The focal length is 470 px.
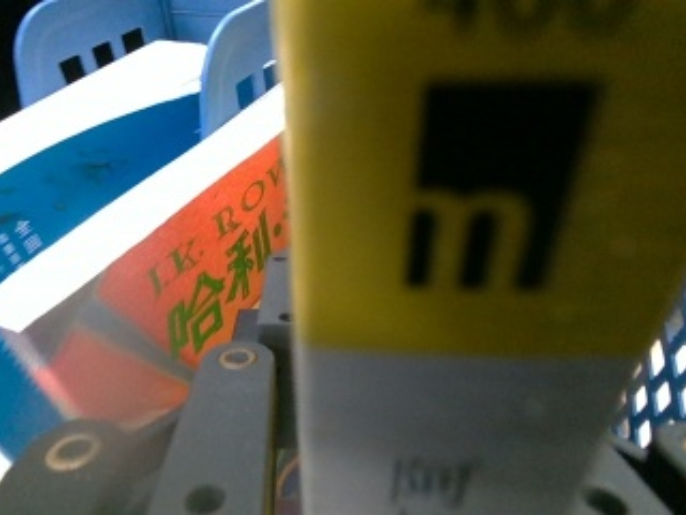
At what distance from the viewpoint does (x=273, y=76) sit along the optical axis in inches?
6.63

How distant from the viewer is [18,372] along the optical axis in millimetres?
146

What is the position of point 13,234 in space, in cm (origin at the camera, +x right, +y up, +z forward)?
(-10.3, 0.7, 13.7)

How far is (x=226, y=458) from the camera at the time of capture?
0.055 m

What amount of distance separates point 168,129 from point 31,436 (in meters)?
0.123

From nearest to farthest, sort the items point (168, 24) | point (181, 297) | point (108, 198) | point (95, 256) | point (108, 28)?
point (95, 256) → point (181, 297) → point (108, 198) → point (108, 28) → point (168, 24)

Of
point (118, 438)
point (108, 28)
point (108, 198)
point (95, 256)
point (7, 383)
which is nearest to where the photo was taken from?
point (118, 438)

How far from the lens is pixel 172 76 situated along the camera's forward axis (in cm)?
18.7

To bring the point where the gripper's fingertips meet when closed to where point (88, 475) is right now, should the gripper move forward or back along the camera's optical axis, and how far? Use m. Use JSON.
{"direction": "back", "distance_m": 0.059}

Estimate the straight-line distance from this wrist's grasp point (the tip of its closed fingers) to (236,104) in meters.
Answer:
0.085

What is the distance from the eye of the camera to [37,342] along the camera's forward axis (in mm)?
90

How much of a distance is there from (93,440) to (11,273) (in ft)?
0.357

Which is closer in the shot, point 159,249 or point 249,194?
point 159,249

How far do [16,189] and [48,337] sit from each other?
0.230ft

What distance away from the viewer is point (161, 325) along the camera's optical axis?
4.69 inches

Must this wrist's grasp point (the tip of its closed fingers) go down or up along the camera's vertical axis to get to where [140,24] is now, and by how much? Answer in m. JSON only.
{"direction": "up", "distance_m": 0.115}

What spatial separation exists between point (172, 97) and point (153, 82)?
0.065 ft

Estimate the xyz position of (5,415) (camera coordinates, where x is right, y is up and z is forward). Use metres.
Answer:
(-0.113, -0.053, 0.145)

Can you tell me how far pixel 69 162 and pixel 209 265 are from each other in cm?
6.8

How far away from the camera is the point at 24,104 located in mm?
166

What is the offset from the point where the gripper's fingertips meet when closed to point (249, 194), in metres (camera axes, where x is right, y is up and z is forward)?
(-0.025, 0.024, 0.019)

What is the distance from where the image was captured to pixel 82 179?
0.155 m

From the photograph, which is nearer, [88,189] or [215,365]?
[215,365]

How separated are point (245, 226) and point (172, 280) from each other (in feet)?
0.091

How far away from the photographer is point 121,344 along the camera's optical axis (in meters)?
0.110

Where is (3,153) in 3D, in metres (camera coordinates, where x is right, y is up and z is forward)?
(-0.108, 0.033, 0.138)
